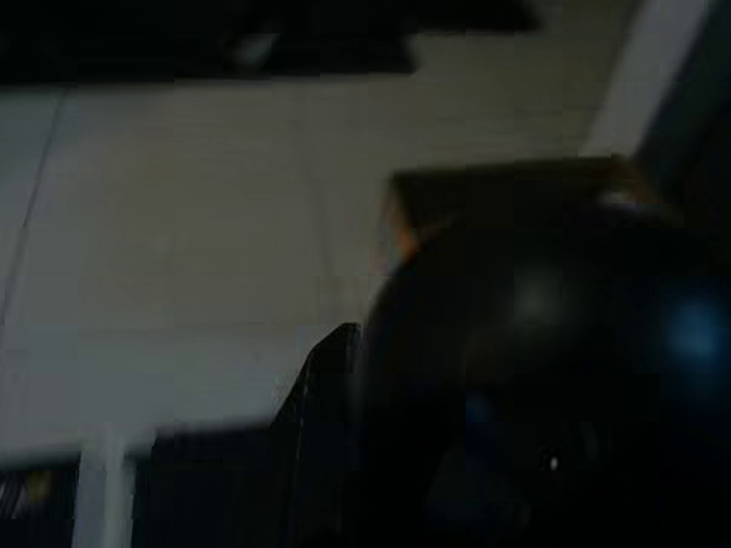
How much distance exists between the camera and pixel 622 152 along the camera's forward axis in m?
1.078

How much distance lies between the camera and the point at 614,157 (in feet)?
3.466

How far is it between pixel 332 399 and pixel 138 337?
937mm

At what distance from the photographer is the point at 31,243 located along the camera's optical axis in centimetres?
105.3

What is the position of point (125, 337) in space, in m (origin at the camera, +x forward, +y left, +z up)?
(0.949, 0.365, -0.096)

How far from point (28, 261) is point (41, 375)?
0.746ft

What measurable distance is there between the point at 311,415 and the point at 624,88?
113.5 centimetres

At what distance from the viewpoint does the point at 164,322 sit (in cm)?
97.1

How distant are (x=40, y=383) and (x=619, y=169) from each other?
980 millimetres

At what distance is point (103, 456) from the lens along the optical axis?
0.841 m

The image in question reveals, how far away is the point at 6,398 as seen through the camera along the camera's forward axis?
879mm

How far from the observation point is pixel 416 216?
105.9cm

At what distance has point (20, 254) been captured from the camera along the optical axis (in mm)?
1036

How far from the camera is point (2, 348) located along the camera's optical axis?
92.6 centimetres

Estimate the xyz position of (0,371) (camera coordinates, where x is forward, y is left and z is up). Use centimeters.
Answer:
(90.4, 52.7, -14.0)

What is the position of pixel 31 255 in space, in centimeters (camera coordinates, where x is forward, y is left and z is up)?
(103.6, 55.7, 3.1)
